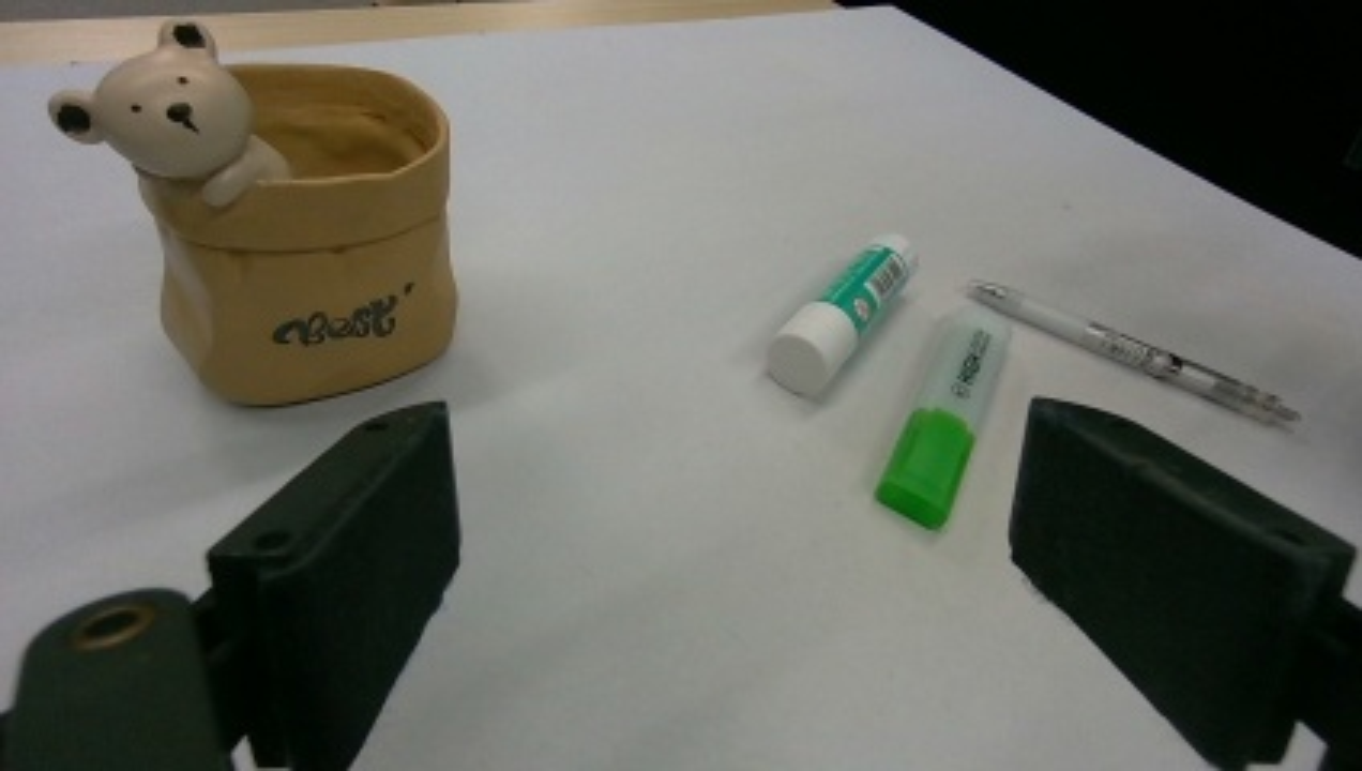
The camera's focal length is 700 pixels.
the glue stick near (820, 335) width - 2.1 cm
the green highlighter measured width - 2.2 cm
